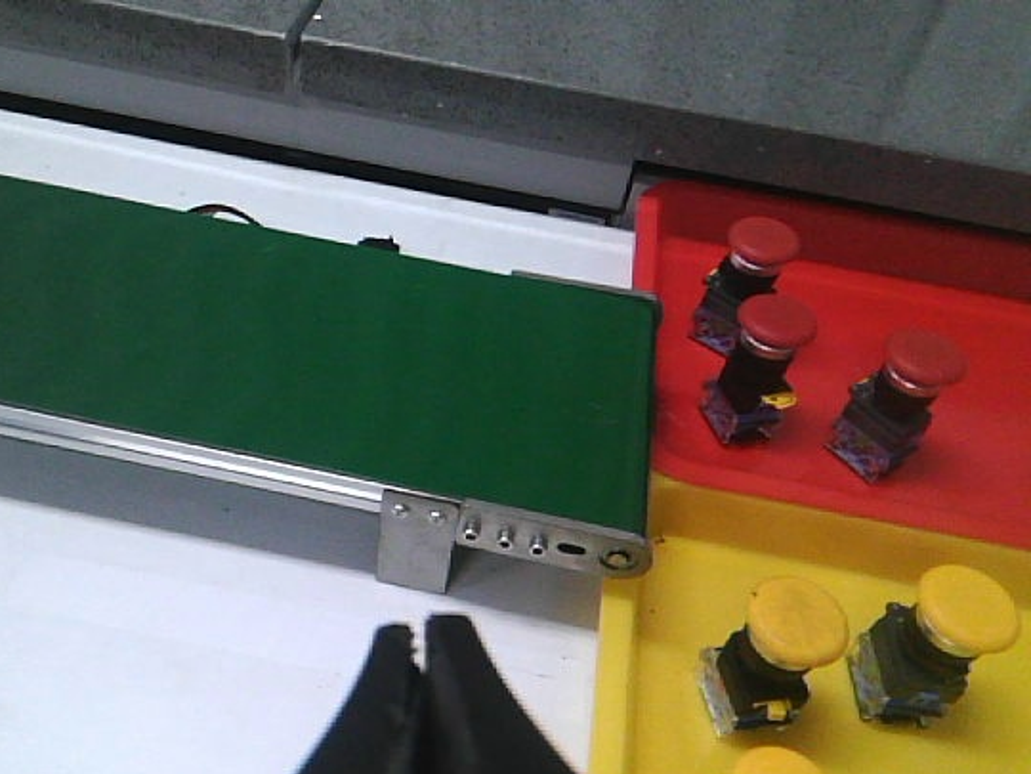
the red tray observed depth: 61.1 centimetres
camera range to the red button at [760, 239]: 50.4 centimetres
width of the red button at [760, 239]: 3.7 centimetres
